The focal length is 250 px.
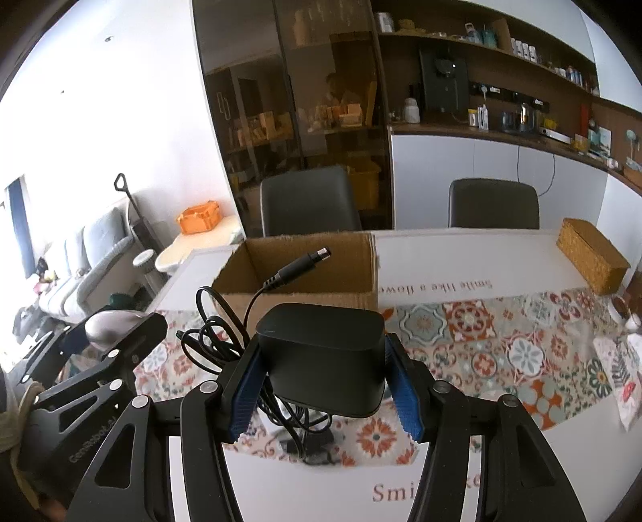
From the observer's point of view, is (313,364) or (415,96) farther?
(415,96)

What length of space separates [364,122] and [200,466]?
126.9 centimetres

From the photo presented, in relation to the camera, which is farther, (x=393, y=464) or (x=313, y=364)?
(x=393, y=464)

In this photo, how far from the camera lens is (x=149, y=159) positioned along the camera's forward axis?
143.1 centimetres

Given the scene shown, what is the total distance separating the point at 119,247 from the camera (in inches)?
59.21

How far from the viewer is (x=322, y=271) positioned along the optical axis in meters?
0.44

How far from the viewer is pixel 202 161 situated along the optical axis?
4.777 ft

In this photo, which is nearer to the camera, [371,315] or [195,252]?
[371,315]

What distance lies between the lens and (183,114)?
4.058ft

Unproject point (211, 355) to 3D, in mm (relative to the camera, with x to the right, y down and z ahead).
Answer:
(-58, 41, 112)

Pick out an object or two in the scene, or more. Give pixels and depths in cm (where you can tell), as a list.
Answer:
- black power adapter (325, 361): 8.7 cm
- case (109, 326)
- wicker box (592, 258)

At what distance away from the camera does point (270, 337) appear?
0.09 meters

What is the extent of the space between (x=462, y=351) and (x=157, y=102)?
7.138 ft

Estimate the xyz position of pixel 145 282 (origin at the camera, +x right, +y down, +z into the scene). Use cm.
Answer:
(-130.4, 4.4, 145.4)

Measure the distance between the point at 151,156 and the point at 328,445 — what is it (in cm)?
213.6

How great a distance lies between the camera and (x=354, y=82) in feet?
2.89

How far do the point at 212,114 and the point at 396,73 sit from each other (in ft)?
3.34

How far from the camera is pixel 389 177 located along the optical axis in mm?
1105
